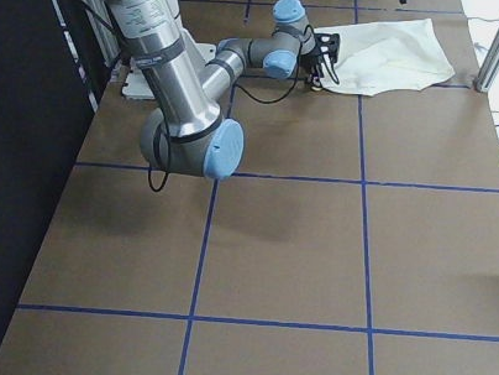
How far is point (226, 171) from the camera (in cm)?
87.5
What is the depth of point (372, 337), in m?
0.997
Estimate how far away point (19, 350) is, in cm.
97.8
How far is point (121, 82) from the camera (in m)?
1.443
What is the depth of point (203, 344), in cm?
98.4
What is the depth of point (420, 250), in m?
1.117
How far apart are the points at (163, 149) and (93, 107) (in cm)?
67.3
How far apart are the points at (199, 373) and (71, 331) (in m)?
0.304
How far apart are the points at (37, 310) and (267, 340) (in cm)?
52.3
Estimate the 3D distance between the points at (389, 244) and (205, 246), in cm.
45.3
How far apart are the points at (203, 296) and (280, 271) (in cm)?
18.9
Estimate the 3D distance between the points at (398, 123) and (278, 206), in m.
0.465
